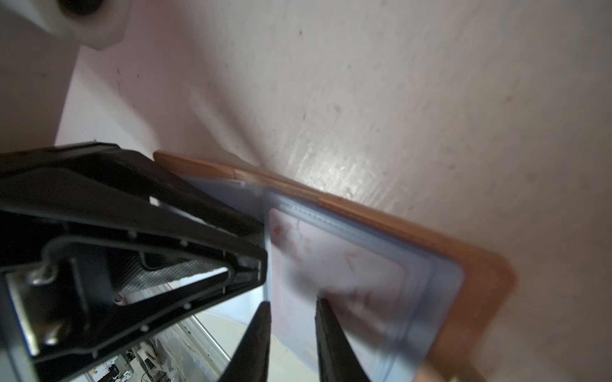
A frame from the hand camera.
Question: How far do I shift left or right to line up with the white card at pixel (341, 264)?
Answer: Right by 0.7 inches.

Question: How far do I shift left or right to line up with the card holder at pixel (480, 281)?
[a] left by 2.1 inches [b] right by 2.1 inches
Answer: [b] right by 2.1 inches

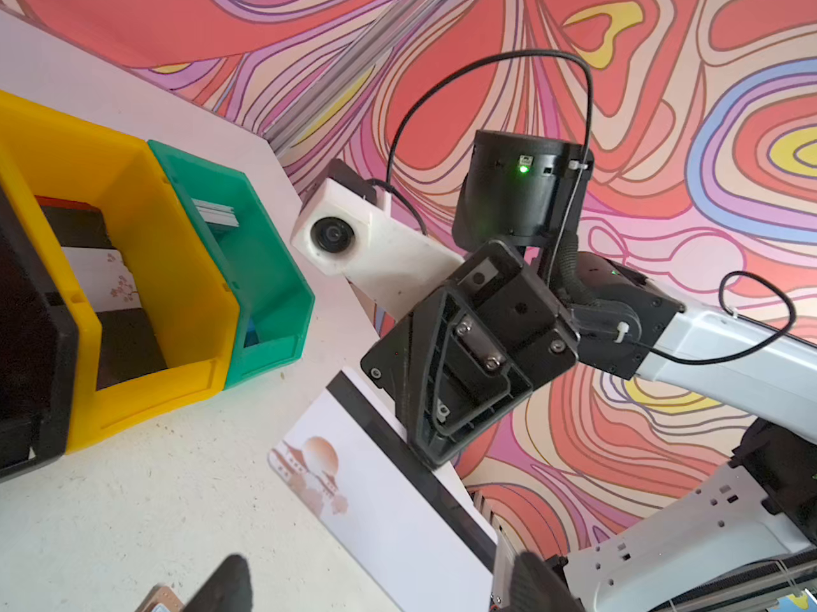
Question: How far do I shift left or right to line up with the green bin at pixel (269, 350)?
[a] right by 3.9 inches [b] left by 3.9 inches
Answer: [b] left by 3.9 inches

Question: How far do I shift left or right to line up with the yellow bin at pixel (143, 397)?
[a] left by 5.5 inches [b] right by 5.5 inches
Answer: [a] left by 5.5 inches

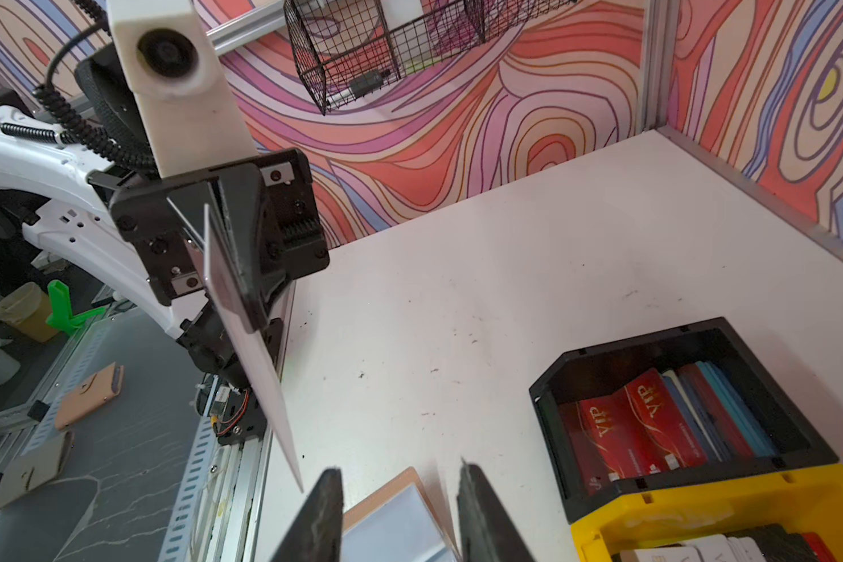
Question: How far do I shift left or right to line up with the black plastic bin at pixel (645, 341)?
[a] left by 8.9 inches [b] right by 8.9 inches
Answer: [b] right by 8.9 inches

